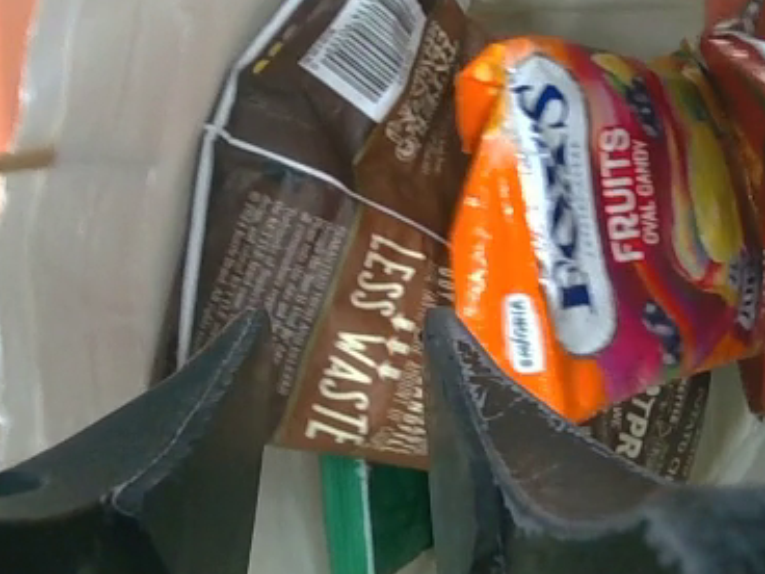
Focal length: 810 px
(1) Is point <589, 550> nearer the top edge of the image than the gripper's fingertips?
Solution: no
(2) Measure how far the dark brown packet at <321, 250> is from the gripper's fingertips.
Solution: roughly 3.8in
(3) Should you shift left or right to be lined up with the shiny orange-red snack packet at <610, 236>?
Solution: right
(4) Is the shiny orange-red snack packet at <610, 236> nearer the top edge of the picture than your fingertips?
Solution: yes
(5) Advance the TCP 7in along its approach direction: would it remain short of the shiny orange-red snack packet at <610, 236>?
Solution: no
